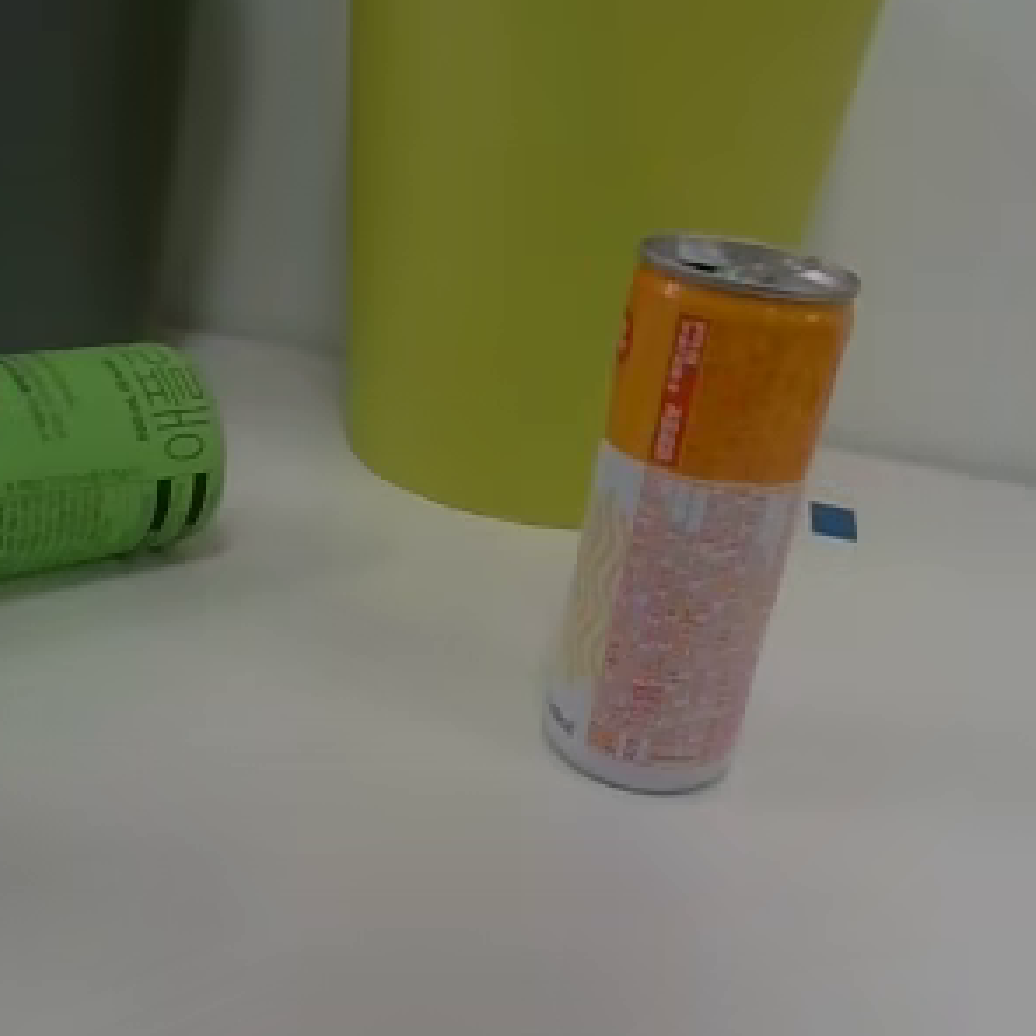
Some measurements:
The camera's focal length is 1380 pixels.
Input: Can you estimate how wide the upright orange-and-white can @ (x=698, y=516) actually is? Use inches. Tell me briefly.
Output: The estimated width of the upright orange-and-white can @ (x=698, y=516) is 2.0in.
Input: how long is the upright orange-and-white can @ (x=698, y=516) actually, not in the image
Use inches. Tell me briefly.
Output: At full length, the upright orange-and-white can @ (x=698, y=516) measures close to 5.4in.
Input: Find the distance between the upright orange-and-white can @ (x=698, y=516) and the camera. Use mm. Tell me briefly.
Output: The depth of the upright orange-and-white can @ (x=698, y=516) is 321mm.
